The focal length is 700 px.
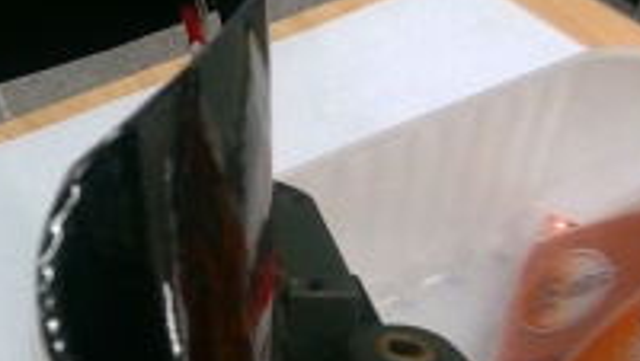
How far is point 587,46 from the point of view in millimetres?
454

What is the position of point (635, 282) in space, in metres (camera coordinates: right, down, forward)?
(0.095, 0.032, 0.238)

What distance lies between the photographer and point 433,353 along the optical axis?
75 millimetres

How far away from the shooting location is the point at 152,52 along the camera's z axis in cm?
137.6

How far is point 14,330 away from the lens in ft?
0.923

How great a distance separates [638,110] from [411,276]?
0.102 metres

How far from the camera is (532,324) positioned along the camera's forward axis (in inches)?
10.21

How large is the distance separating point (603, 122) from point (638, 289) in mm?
76

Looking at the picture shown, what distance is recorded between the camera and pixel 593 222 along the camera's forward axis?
0.901 ft

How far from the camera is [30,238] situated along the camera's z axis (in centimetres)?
31.7

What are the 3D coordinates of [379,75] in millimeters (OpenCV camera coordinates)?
(31, -60, 410)

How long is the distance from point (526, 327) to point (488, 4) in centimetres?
25.4

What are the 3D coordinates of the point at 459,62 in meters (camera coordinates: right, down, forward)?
(0.075, -0.067, 0.419)

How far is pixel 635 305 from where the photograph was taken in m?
0.231

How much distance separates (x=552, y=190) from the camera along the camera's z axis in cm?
30.9

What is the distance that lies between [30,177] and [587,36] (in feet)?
1.116

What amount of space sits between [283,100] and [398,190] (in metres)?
0.152
